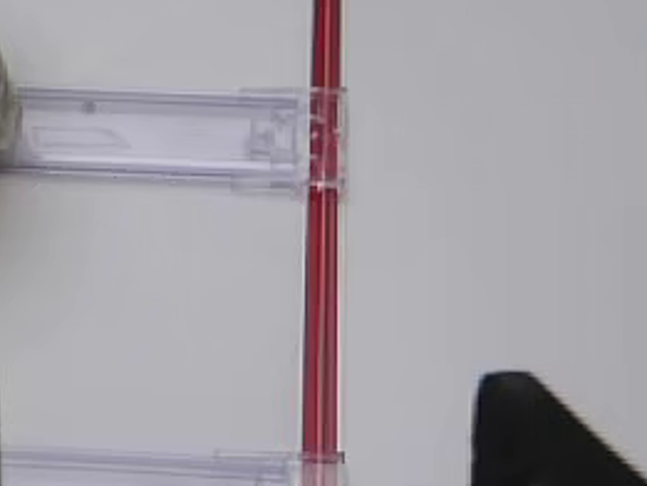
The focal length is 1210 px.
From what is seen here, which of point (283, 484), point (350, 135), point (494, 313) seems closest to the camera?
point (283, 484)

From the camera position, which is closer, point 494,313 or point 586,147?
point 494,313

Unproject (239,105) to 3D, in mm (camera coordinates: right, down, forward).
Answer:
(-29, -47, 409)

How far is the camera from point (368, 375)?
36.3 centimetres

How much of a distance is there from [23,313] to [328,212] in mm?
101

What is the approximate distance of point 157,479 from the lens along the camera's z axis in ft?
1.129

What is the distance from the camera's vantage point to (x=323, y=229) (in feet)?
1.270

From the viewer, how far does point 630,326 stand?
376 mm

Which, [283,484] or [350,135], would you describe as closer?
[283,484]

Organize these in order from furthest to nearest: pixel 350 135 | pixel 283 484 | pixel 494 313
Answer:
pixel 350 135, pixel 494 313, pixel 283 484

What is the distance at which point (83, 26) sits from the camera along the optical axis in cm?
42.4

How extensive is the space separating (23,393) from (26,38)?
5.28 inches

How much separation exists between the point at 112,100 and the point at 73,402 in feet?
0.357

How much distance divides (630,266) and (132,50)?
7.13 inches

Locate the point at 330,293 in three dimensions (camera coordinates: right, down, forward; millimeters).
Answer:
(2, 15, 376)

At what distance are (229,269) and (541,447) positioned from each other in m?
0.281

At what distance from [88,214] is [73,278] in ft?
0.077

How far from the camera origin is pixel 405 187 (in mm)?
397

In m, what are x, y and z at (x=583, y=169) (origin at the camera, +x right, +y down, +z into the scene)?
(0.085, -0.024, 0.404)

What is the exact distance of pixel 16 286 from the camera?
1.218 feet

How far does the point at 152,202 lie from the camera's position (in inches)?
15.30

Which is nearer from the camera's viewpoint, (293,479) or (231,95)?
(293,479)

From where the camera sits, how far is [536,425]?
0.106 metres
